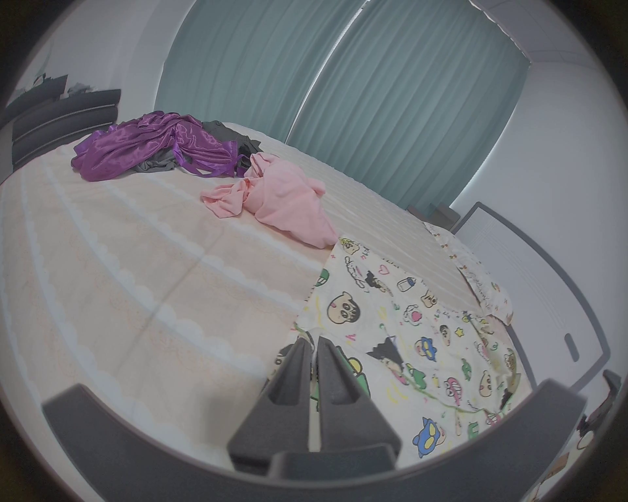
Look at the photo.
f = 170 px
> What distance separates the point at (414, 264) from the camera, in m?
0.436
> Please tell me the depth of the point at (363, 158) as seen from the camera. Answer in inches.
50.6
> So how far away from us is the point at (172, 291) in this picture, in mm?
125
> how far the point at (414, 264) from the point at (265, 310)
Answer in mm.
438
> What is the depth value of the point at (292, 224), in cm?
25.5
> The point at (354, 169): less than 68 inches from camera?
yes
